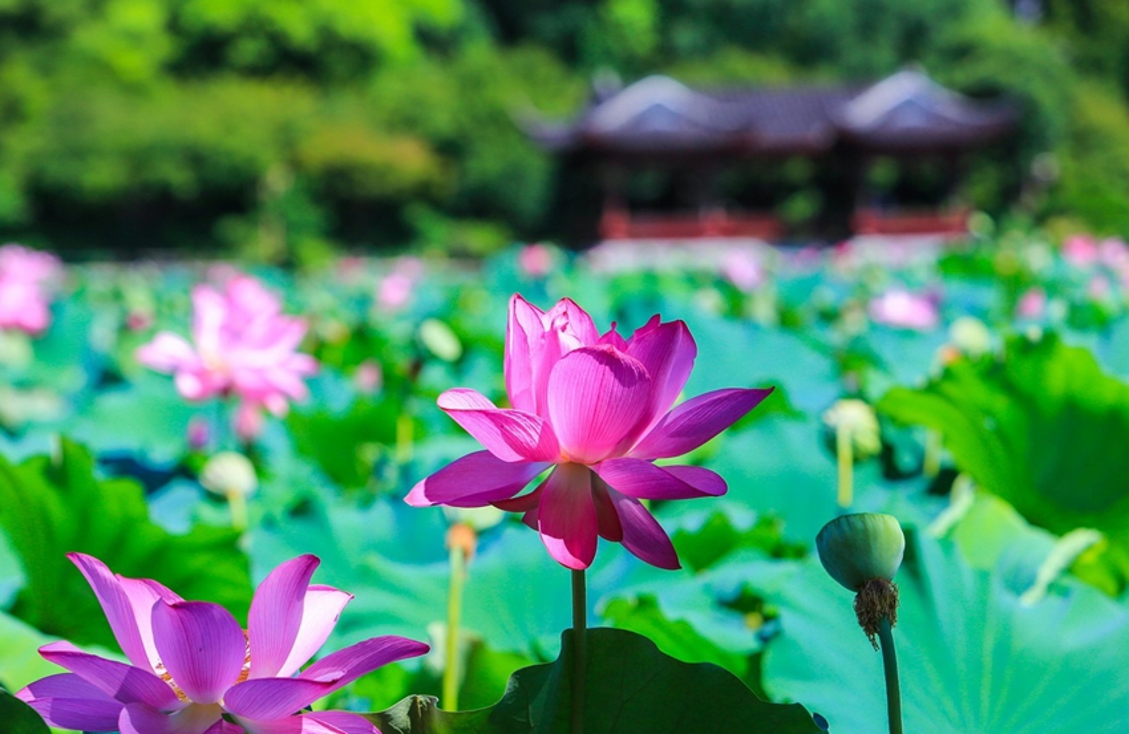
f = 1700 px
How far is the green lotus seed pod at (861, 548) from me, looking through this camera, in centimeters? 119.1 centimeters or so.
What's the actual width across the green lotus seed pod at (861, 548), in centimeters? 6.1 centimeters or so.
